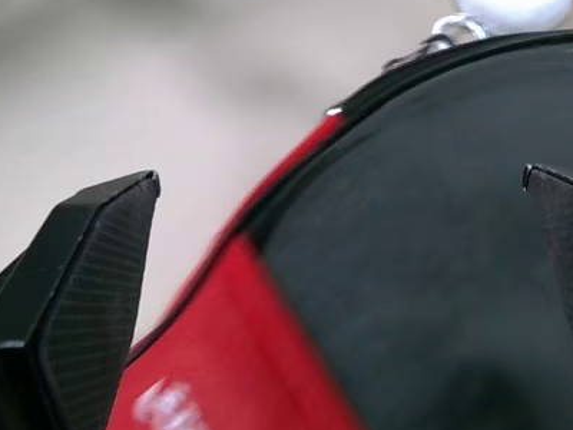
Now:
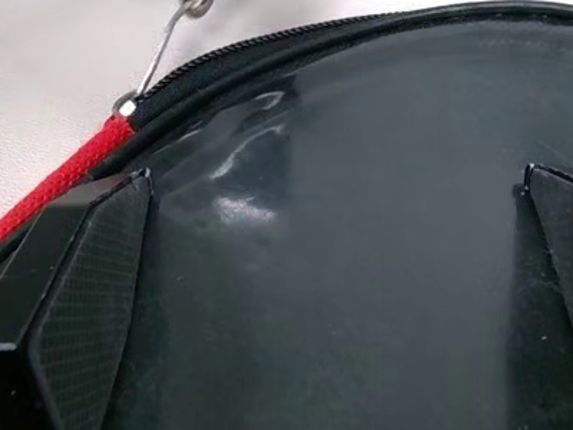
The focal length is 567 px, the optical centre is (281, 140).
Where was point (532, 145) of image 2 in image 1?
[571, 164]
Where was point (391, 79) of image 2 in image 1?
[483, 119]
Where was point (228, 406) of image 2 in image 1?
[376, 289]
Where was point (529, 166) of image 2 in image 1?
on the gripper
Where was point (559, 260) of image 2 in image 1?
on the gripper
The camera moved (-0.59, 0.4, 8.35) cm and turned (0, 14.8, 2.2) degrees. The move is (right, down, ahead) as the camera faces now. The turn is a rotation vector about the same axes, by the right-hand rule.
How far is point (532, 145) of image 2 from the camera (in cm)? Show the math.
In image 1: (571, 164)
Lens distortion: small
Corrected for the turn = (571, 164) rotated by (0, -14.8, -2.2) degrees = (405, 154)
Shift in x = 405 - 532 = -127 px
Pixels from centre = 405 - 281 = 124 px
Depth = (focal length · move right - pixels from centre · move ahead) / shift = (567 · (-0.59) - 124 · 8.35) / (-127) = (-334.53 - 1035.4) / (-127) = -1369.93 / (-127) = 10.8 cm
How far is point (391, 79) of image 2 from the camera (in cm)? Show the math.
In image 1: (483, 119)
Lens distortion: small
Corrected for the turn = (483, 119) rotated by (0, -14.8, -2.2) degrees = (328, 116)
Shift in x = 328 - 391 = -63 px
Pixels from centre = 328 - 281 = 47 px
Depth = (focal length · move right - pixels from centre · move ahead) / shift = (567 · (-0.59) - 47 · 8.35) / (-63) = (-334.53 - 392.45) / (-63) = -726.98 / (-63) = 11.5 cm
